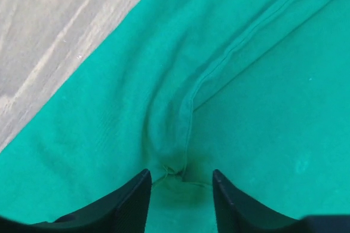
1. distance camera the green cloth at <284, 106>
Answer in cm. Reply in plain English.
I'd say 16.2cm.
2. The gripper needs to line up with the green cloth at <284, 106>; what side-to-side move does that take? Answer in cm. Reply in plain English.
From here, 7.2cm to the right.
